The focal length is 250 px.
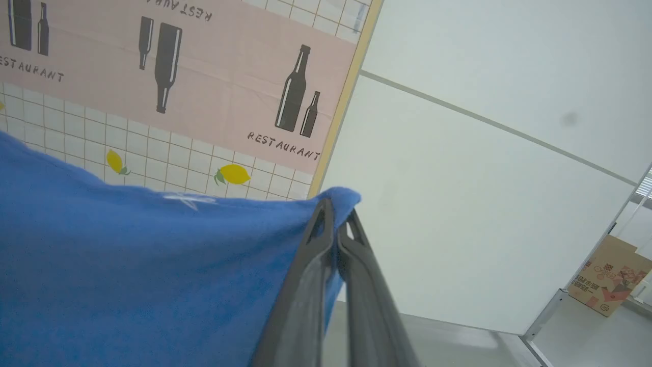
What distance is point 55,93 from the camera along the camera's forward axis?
0.527 meters

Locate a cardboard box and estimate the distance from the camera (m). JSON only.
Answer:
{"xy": [606, 274], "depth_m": 1.752}

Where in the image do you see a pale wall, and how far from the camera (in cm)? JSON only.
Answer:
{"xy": [484, 178], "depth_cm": 83.2}

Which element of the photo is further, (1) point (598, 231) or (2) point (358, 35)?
(1) point (598, 231)

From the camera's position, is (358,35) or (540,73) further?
(540,73)

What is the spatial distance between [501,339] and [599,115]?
1.034 m

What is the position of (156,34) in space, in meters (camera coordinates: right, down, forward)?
(-0.350, -0.308, 0.505)

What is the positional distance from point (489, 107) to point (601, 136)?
459mm

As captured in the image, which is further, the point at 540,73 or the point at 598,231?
the point at 598,231

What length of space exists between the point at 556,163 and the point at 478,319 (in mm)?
713

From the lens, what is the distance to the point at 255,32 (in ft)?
1.704

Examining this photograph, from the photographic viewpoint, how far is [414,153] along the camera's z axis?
78.1 cm

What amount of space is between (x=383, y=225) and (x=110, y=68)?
83.9cm

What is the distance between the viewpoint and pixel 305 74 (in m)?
0.555

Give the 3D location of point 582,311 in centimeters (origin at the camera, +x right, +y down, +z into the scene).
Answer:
(179.8, 89.7, 166.5)

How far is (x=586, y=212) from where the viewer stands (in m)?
0.924

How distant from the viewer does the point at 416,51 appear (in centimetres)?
67.8

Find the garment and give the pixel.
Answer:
(127,269)

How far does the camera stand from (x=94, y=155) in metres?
0.581

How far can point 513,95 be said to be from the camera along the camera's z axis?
0.740m
